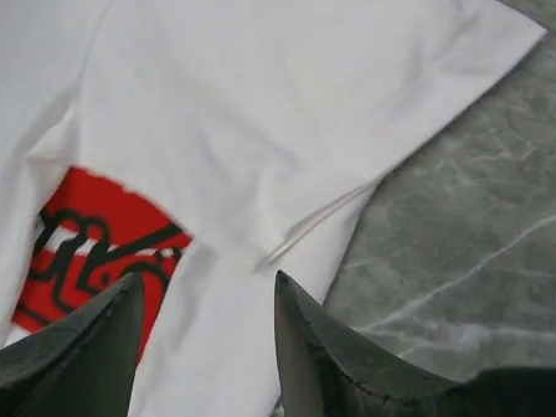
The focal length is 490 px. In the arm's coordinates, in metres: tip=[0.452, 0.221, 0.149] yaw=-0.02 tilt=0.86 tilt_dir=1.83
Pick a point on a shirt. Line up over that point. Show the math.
Shirt: pixel (252, 78)
Where the gripper would land: (285, 246)
Error right in the image ≈ -0.018 m
Error up in the image ≈ 0.089 m
Image right, in the arm's axes = (cos(yaw), sin(yaw)) = (cos(-0.02), sin(-0.02)) = (1.000, -0.020)
Image up, in the arm's axes = (-sin(yaw), cos(yaw)) = (0.020, 1.000)
Move = error right × image right + error up × image up = -0.018 × (1.000, -0.020) + 0.089 × (0.020, 1.000) = (-0.016, 0.089) m
New position = tip + move = (0.452, 0.221) + (-0.016, 0.089) = (0.436, 0.310) m
Distance to move = √((-0.016)² + 0.089²) = 0.090 m
Lined up to begin with (within 0.02 m)? 0.090 ≥ 0.02, so no
